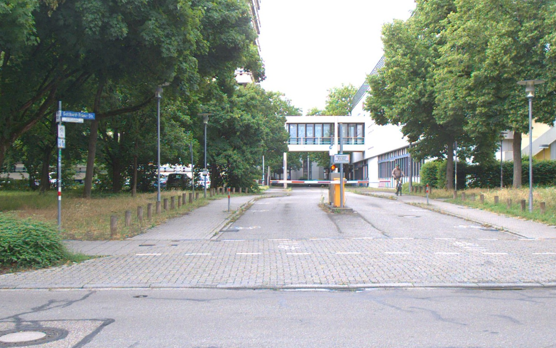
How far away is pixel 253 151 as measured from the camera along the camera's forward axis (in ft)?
145

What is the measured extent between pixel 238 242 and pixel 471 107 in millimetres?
18427

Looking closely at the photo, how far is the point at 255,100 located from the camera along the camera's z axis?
1809 inches

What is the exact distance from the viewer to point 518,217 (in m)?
20.0

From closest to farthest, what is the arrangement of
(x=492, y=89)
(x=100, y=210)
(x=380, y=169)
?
1. (x=100, y=210)
2. (x=492, y=89)
3. (x=380, y=169)

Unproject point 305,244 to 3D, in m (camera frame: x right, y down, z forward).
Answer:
(0.60, 1.49, 13.77)

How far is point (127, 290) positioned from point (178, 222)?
988cm

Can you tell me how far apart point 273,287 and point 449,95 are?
22.2m

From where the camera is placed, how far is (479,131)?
3524 centimetres

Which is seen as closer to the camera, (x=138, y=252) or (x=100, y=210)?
(x=138, y=252)

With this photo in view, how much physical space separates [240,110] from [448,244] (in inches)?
1258

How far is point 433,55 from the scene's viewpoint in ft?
119

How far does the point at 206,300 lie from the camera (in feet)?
26.8

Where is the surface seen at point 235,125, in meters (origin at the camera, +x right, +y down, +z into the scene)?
(-2.90, -3.16, 42.06)

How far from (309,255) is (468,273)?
10.4 feet

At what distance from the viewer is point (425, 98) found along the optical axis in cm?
3329

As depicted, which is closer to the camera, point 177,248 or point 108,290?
point 108,290

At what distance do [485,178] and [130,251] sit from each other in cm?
3250

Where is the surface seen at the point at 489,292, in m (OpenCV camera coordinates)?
(3.01, 1.59, 8.72)

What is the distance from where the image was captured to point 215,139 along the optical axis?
142ft

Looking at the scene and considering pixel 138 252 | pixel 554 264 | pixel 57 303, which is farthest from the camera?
pixel 138 252

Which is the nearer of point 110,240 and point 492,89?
point 110,240

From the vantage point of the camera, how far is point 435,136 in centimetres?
4159
